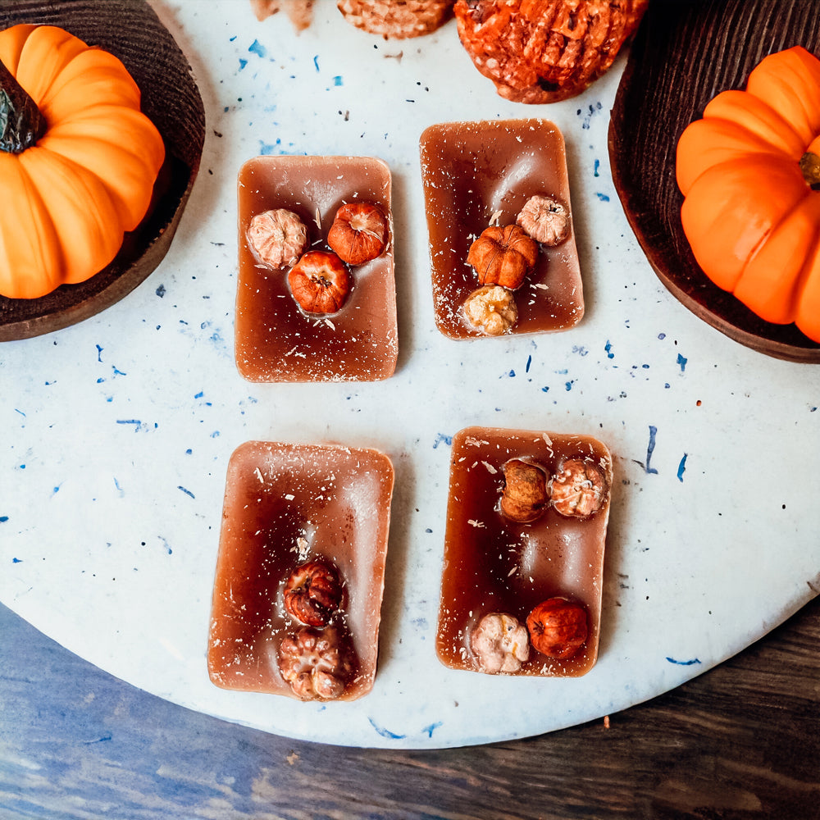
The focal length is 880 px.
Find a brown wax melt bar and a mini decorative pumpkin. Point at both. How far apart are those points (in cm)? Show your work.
Brown wax melt bar: at (289, 539), depth ≈ 23.6 cm
Mini decorative pumpkin: at (503, 256), depth ≈ 23.3 cm
Offset in the image plane ≈ 9.5 cm
Depth offset = 23.6 - 23.3 = 0.3 cm
Straight-line distance = sqrt(offset in the image plane^2 + depth offset^2) = sqrt(9.5^2 + 0.3^2) = 9.5 cm
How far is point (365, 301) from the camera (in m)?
0.238
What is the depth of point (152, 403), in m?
0.245
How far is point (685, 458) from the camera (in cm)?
24.2
